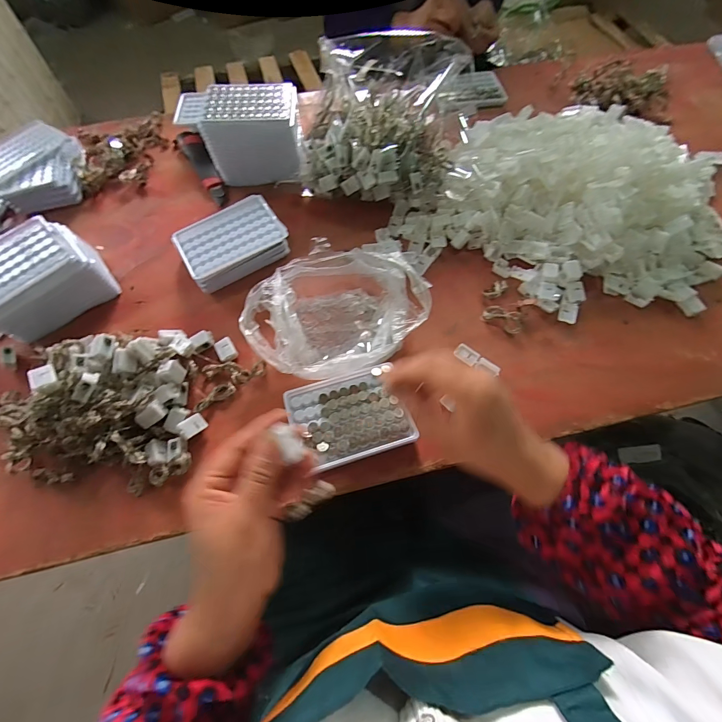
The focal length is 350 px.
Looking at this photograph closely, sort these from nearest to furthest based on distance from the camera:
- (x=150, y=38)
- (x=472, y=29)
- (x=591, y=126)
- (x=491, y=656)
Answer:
(x=491, y=656)
(x=591, y=126)
(x=472, y=29)
(x=150, y=38)

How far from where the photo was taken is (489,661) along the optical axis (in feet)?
0.766

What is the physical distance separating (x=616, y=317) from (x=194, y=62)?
6.892ft

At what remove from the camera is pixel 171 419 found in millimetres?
385

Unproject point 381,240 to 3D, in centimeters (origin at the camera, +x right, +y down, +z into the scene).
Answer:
(3.0, -17.6, 51.4)

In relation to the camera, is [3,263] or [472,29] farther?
[472,29]

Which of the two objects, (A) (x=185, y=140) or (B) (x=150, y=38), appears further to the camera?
(B) (x=150, y=38)

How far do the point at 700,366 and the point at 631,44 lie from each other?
74.96 inches

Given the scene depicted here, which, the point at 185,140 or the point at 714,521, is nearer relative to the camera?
the point at 185,140

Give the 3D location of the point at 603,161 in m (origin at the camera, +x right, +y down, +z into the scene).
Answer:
(0.326, -0.269, 0.475)

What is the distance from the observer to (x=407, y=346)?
44.4 centimetres

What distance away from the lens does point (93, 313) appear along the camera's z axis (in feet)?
1.544

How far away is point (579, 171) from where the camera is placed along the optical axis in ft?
1.561

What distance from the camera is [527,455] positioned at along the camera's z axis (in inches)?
10.50

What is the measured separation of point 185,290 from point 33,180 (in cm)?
30.5

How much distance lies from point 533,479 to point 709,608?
13.8cm

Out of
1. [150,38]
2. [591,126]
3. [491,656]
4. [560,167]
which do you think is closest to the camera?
[491,656]

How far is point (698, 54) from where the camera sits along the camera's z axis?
71.3cm

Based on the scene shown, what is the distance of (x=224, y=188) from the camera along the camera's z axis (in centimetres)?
56.8

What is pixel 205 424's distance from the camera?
394 mm

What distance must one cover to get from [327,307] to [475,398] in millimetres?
268

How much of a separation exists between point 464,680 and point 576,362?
0.357m

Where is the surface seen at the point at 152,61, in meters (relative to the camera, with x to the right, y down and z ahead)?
(-0.997, -1.434, 1.690)
